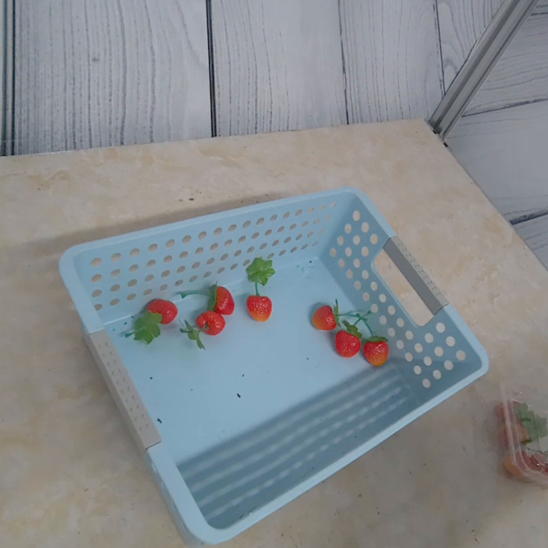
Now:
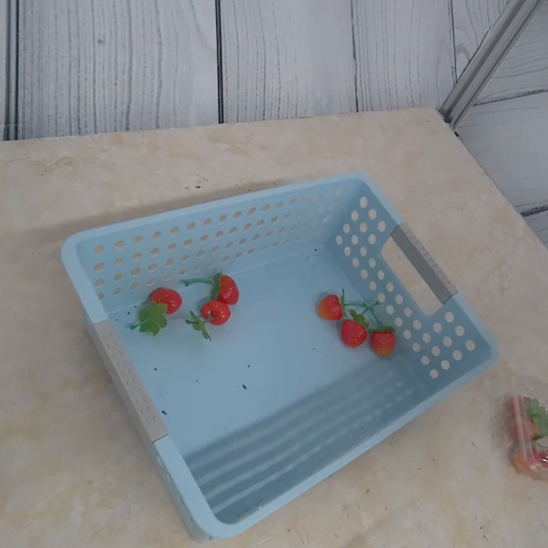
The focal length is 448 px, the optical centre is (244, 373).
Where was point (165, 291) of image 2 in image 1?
[161, 302]
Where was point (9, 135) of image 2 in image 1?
[6, 151]
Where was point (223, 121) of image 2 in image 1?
[216, 134]
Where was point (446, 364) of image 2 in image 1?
[438, 374]
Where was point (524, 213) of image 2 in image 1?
[512, 221]
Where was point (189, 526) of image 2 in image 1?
[182, 532]
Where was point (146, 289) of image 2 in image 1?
[142, 300]
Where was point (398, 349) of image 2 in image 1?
[390, 358]
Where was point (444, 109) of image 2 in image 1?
[433, 120]
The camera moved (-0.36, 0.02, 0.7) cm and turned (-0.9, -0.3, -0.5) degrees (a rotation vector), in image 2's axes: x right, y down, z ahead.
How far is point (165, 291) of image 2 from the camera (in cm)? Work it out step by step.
In image 1: (161, 302)
Lens distortion: small
Without the rotation = (161, 302) rotated by (0.9, 0.3, 0.5) degrees = (164, 294)
Disparity in y = 294 - 291 = 3 px, too small to triangulate
Depth by eye ≈ 37.5 cm
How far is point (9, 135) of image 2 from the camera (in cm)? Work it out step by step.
In image 1: (6, 151)
Lens distortion: small, but non-square pixels can throw off triangulation
Depth by eye ≈ 42.2 cm
